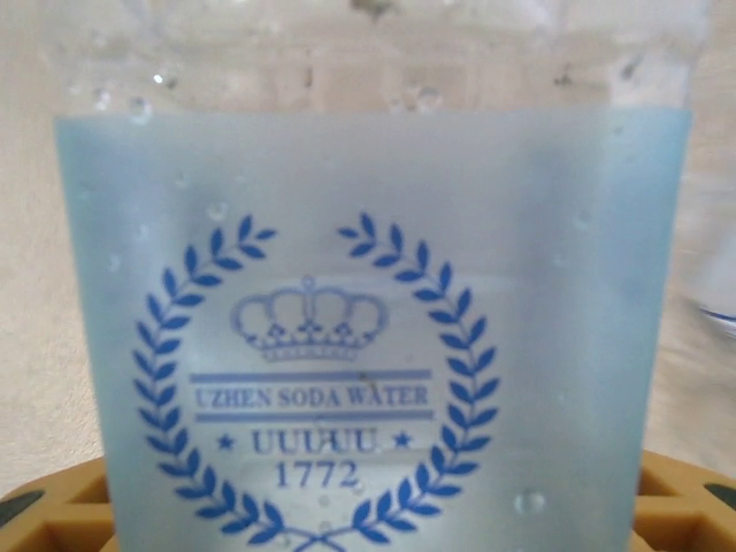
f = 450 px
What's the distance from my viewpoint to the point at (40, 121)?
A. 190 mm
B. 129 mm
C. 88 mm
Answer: B.
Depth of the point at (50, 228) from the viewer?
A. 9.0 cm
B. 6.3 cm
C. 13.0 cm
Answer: C.
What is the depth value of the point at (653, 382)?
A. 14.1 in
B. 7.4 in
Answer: B.
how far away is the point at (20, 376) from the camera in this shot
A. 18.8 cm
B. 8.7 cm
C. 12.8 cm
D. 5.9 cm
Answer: C.
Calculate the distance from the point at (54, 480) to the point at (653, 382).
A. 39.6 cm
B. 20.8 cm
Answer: B.
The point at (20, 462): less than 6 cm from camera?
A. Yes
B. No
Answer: B.
